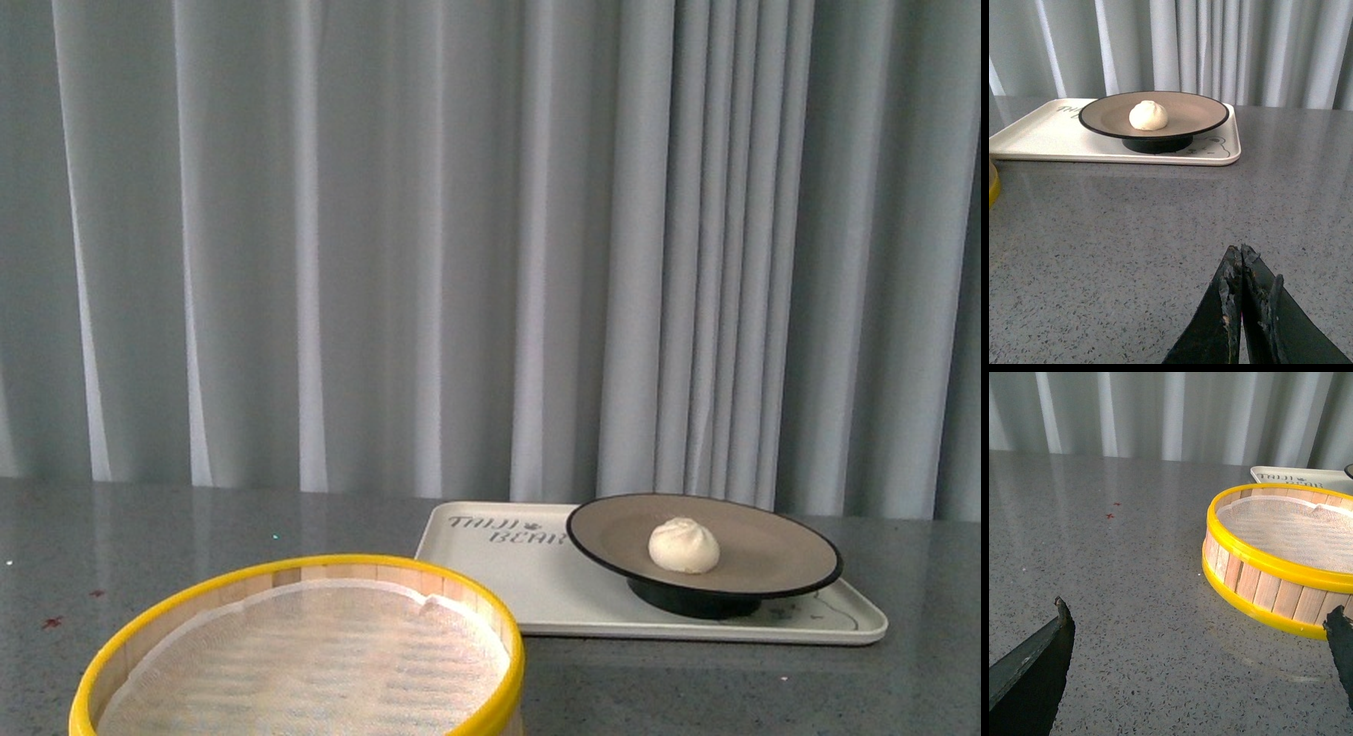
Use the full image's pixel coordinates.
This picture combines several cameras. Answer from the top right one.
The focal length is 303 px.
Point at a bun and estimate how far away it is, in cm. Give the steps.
Position in the image: (1149, 116)
Edges: (1129, 115), (1167, 115)
Size in pixels = 1167 - 1129 = 38 px
Actual size ≈ 5.7 cm
Depth = focal length × actual size / size in pixels = 303 × 5.7 / 38 = 45.5 cm
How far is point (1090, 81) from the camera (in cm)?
69.5
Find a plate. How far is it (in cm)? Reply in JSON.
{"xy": [1199, 115], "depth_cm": 51.0}
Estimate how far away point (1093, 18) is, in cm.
61.8
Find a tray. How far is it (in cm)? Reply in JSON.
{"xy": [1047, 134], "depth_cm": 50.0}
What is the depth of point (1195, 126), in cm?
47.0
